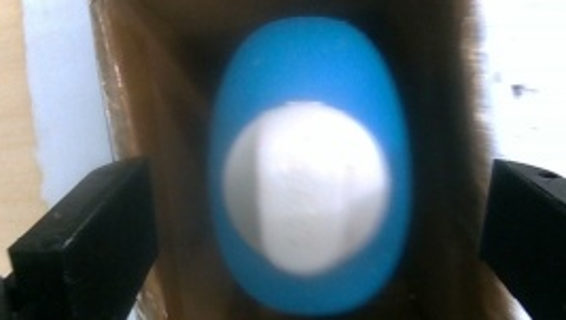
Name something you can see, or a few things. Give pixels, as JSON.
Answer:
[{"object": "blue bottle", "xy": [310, 164]}]

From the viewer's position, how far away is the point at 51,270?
0.218ft

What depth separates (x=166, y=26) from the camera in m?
0.17

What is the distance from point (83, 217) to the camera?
2.92 inches

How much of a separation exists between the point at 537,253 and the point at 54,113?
0.994 ft

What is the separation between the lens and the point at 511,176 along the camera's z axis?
8.9 centimetres

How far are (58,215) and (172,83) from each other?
0.320ft

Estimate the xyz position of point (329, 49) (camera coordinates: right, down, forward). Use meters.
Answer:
(0.013, -0.032, 0.133)

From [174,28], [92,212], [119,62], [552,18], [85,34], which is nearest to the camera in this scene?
[92,212]

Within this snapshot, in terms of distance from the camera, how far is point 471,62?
0.386ft

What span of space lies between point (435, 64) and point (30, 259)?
0.384 ft

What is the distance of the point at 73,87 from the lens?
304mm

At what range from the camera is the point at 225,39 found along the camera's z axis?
0.19 m

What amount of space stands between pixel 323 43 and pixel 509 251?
0.247 ft

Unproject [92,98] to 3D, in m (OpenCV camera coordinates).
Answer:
(-0.126, -0.041, 0.302)

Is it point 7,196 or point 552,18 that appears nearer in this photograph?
point 552,18

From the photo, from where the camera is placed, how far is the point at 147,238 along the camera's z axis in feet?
0.32

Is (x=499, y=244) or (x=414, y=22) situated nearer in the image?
(x=499, y=244)
